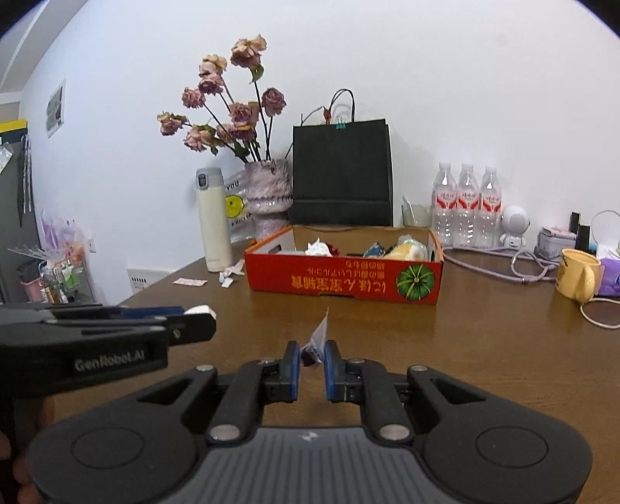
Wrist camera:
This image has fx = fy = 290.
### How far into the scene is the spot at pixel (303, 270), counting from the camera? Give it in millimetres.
I'd say 462 mm.

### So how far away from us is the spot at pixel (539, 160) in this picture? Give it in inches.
Its depth is about 21.6 in.

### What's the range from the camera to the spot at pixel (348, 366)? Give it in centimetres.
Approximately 10.1 cm.

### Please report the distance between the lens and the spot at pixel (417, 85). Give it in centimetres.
About 60.2 cm from the camera.

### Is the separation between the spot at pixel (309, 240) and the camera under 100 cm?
Yes.

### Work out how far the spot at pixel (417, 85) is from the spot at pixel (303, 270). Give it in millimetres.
About 596 mm.

